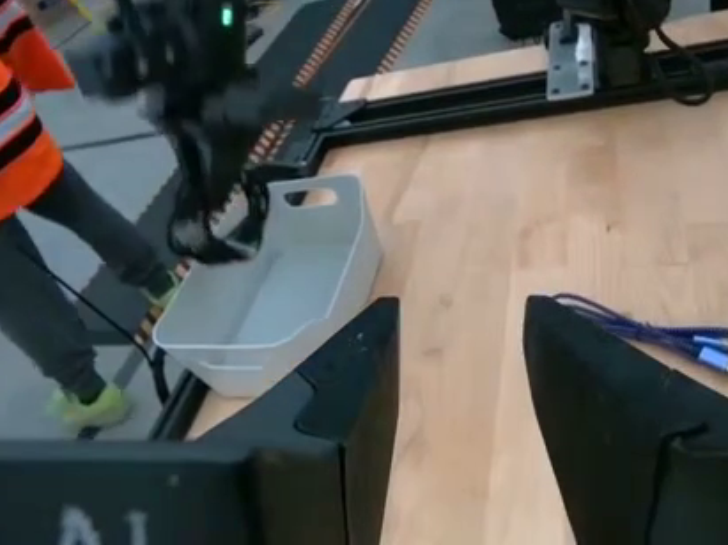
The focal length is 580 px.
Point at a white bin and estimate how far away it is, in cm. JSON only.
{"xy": [259, 308], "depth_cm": 55.0}
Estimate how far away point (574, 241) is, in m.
0.499
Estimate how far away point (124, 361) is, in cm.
186.9
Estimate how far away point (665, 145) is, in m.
0.555
